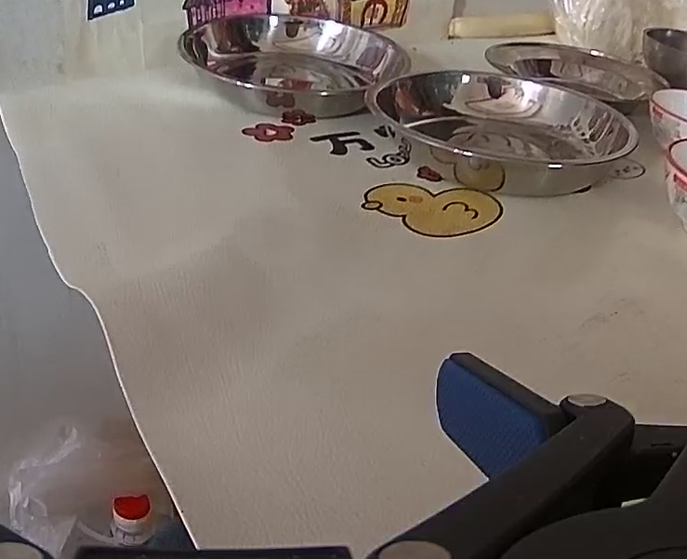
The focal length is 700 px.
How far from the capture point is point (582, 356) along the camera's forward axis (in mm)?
250

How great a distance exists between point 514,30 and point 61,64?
44.3 centimetres

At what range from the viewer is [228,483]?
189 mm

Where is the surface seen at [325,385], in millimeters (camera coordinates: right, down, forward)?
(-5, 35, 229)

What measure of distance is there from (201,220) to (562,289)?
0.165 meters

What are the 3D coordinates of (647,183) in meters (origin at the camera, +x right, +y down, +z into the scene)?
(0.187, -0.052, 0.392)

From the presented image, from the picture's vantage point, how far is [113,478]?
0.619 metres

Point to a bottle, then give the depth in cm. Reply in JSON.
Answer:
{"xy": [133, 515], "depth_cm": 60.8}

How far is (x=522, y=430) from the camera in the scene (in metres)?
0.111

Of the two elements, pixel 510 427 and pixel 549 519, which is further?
pixel 510 427

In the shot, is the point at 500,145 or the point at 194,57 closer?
the point at 500,145

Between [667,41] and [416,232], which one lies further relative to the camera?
[667,41]

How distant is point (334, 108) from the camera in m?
0.441

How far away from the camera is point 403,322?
0.857 ft

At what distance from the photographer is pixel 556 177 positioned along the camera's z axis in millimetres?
351

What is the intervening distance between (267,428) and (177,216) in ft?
0.474

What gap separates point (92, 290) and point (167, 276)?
0.031 metres

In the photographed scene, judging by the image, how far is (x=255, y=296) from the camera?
10.56 inches
